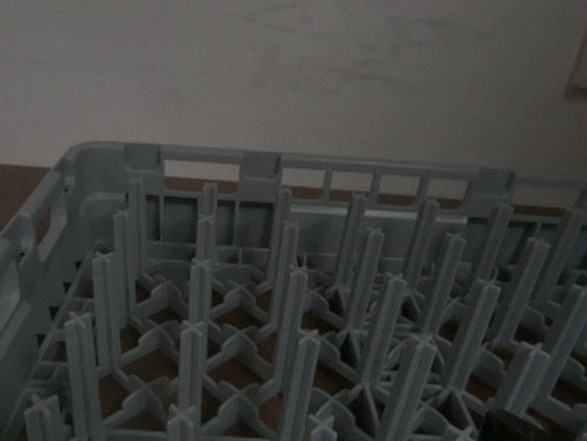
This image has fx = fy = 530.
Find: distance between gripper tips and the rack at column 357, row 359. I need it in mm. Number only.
267
